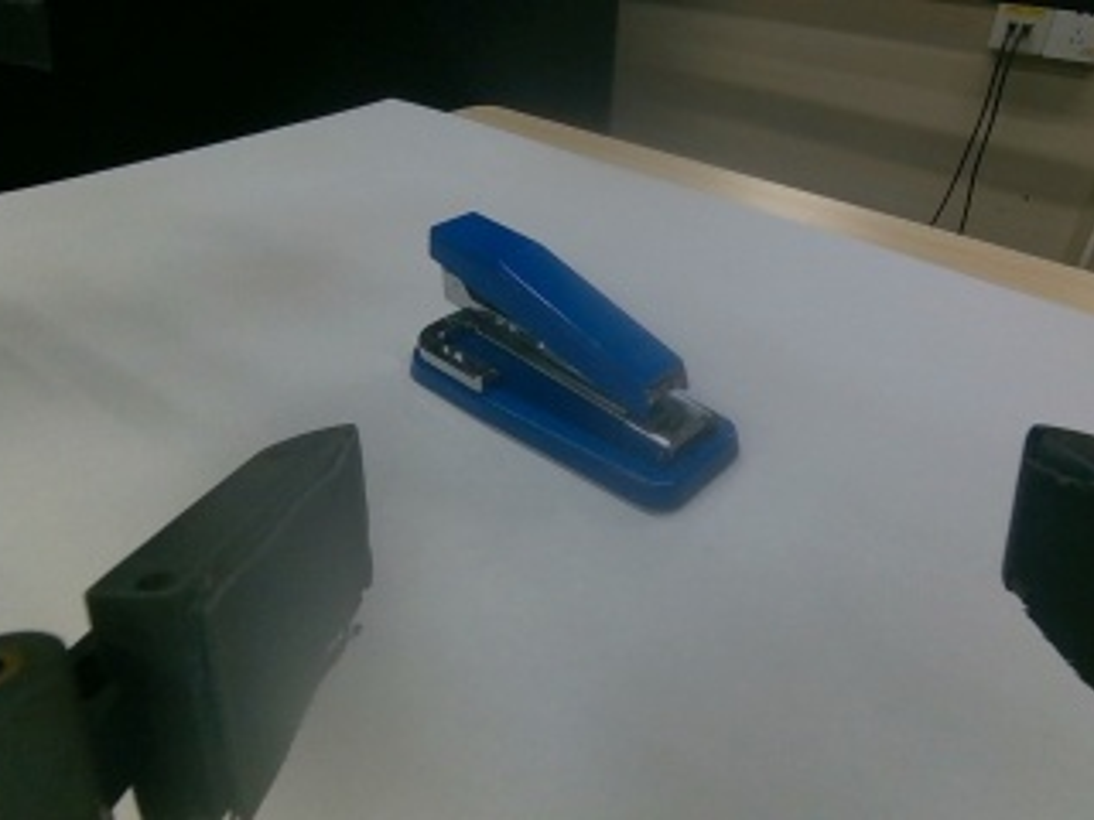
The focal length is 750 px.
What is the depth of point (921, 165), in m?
1.391
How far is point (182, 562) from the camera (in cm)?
6.3
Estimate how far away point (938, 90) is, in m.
1.314
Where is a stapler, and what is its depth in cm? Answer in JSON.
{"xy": [541, 357], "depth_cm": 27.3}
